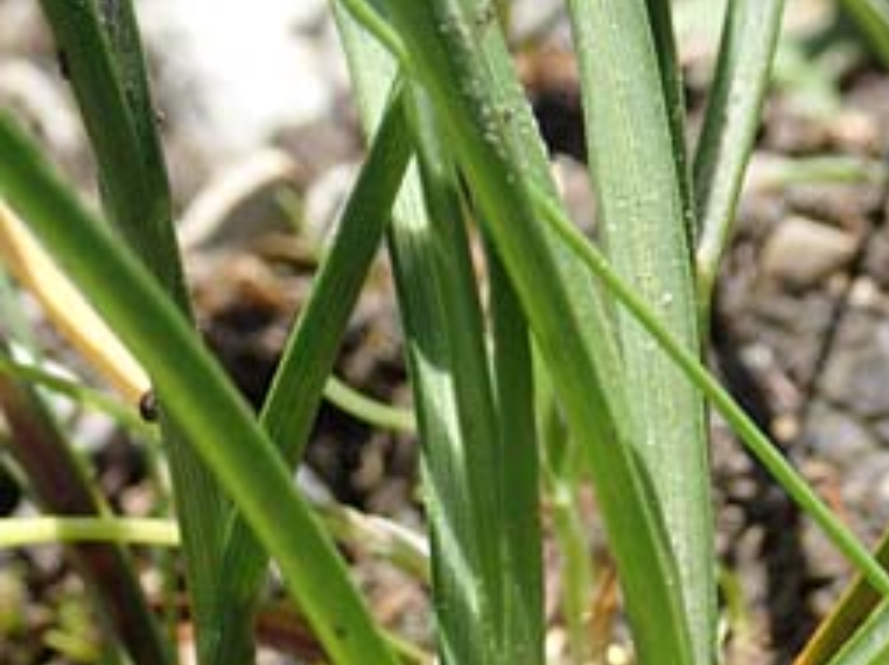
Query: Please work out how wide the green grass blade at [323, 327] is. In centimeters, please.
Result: 0.3cm
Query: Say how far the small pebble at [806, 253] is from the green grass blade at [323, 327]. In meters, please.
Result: 0.101m
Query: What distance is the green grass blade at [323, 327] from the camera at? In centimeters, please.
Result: 21.6cm
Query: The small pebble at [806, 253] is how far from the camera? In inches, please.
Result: 12.1in
